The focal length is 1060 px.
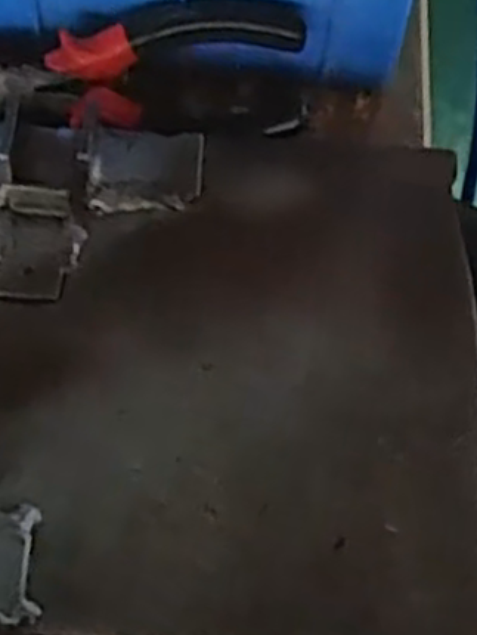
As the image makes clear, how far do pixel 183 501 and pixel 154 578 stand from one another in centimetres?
2.4

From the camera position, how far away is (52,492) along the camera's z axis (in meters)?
0.307

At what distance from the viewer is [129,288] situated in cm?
34.4

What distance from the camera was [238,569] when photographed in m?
0.298

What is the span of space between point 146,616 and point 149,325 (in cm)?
9.1

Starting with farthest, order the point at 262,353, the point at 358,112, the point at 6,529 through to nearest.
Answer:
the point at 358,112 → the point at 262,353 → the point at 6,529

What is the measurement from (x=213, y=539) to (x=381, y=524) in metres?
0.049

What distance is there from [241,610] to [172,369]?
77 millimetres

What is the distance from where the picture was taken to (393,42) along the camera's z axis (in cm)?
38.6

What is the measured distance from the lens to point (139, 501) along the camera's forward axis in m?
0.308

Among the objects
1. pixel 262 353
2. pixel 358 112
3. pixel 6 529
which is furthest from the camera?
pixel 358 112

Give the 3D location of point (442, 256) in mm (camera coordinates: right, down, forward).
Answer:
(69, -21, 354)

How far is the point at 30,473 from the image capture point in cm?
30.9

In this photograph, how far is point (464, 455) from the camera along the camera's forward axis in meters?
0.321

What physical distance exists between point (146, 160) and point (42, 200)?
1.60 inches

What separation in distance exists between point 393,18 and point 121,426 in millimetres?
175

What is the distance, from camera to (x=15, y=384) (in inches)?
12.71

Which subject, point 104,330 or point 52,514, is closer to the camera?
point 52,514

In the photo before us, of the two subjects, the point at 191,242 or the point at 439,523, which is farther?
the point at 191,242

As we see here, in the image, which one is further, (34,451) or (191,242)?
(191,242)

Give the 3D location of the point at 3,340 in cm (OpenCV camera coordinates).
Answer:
(-7.3, 0.7, 33.0)

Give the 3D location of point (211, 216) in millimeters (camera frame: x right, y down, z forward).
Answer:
(-9, -34, 359)

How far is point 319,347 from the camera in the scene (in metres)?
0.336
